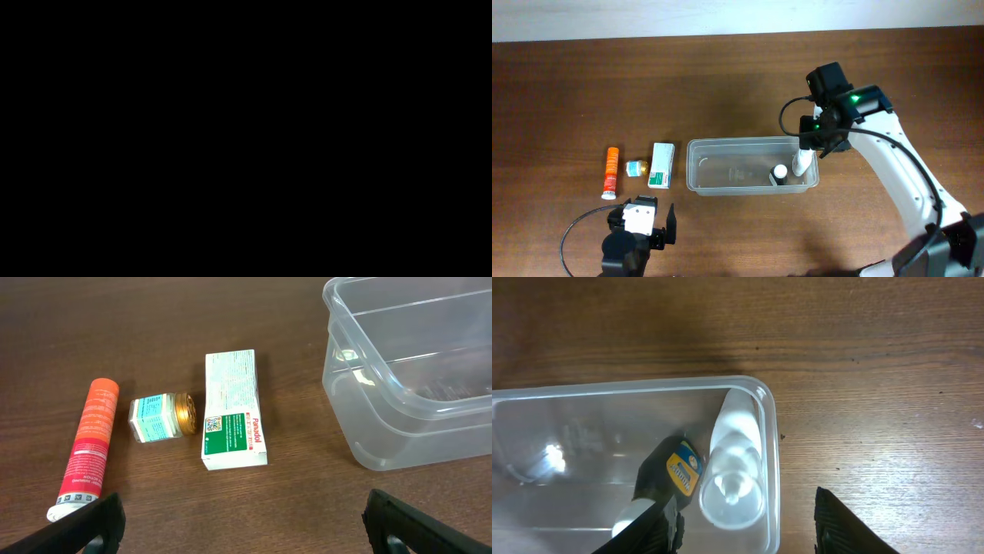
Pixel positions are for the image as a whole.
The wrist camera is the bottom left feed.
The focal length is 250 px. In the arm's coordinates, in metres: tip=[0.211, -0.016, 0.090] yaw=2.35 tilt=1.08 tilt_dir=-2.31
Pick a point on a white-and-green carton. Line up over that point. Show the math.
White-and-green carton: at (233, 409)
Going straight down, the gripper lands at: (258, 546)
Gap right in the image ≈ -0.019 m
Gap up in the image ≈ 0.102 m
Image right, in the arm's axes = (cos(yaw), sin(yaw)) = (cos(2.35), sin(2.35)) = (-0.703, 0.711)
Image up, in the arm's axes = (-sin(yaw), cos(yaw)) = (-0.711, -0.703)
Move = gap right × image right + gap up × image up = -0.019 × (-0.703, 0.711) + 0.102 × (-0.711, -0.703) = (-0.059, -0.085) m
New position = tip + move = (0.211, -0.016) + (-0.059, -0.085) = (0.152, -0.101) m
Distance to move = √((-0.059)² + (-0.085)²) = 0.103 m
Already lined up (within 0.02 m)? 0.103 ≥ 0.02, so no
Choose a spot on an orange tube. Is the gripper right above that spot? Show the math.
Orange tube: at (85, 448)
Going straight down, the gripper lands at: (258, 546)
Gap right in the image ≈ -0.144 m
Gap up in the image ≈ 0.071 m
Image right, in the arm's axes = (cos(yaw), sin(yaw)) = (cos(2.35), sin(2.35)) = (-0.703, 0.711)
Image up, in the arm's axes = (-sin(yaw), cos(yaw)) = (-0.711, -0.703)
Move = gap right × image right + gap up × image up = -0.144 × (-0.703, 0.711) + 0.071 × (-0.711, -0.703) = (0.051, -0.152) m
New position = tip + move = (0.211, -0.016) + (0.051, -0.152) = (0.262, -0.168) m
Distance to move = √(0.051² + (-0.152)²) = 0.160 m
Lined up (within 0.02 m)? 0.160 ≥ 0.02, so no
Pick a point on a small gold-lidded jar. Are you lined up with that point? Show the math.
Small gold-lidded jar: at (160, 417)
Going straight down, the gripper lands at: (258, 546)
Gap right in the image ≈ -0.081 m
Gap up in the image ≈ 0.094 m
Image right, in the arm's axes = (cos(yaw), sin(yaw)) = (cos(2.35), sin(2.35)) = (-0.703, 0.711)
Image up, in the arm's axes = (-sin(yaw), cos(yaw)) = (-0.711, -0.703)
Move = gap right × image right + gap up × image up = -0.081 × (-0.703, 0.711) + 0.094 × (-0.711, -0.703) = (-0.010, -0.124) m
New position = tip + move = (0.211, -0.016) + (-0.010, -0.124) = (0.201, -0.140) m
Distance to move = √((-0.010)² + (-0.124)²) = 0.124 m
Lined up (within 0.02 m)? 0.124 ≥ 0.02, so no
